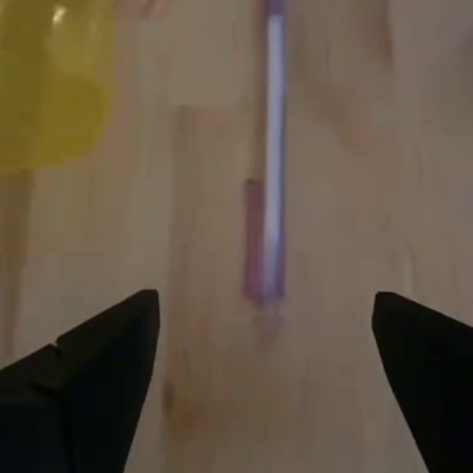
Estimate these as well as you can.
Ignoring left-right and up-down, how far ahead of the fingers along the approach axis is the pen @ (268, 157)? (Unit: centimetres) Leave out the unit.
6.5
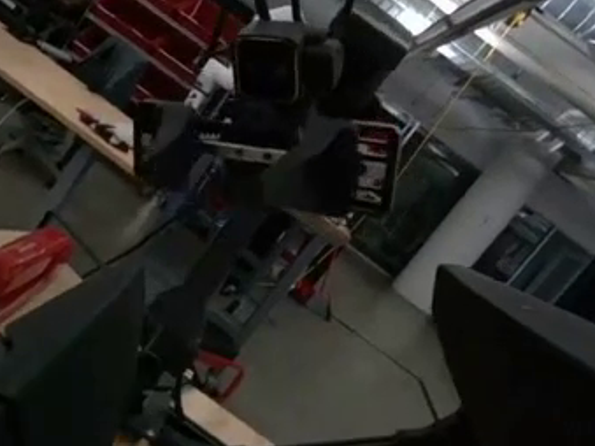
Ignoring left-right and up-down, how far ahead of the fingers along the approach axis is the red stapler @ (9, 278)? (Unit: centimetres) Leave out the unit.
32.2
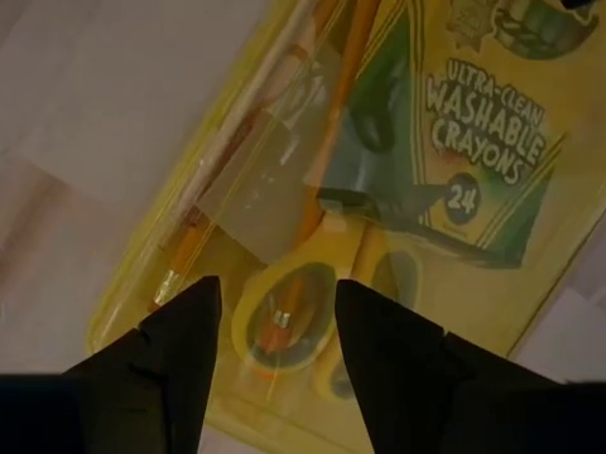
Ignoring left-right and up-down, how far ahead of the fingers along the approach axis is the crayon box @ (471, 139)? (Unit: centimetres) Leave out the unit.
4.2
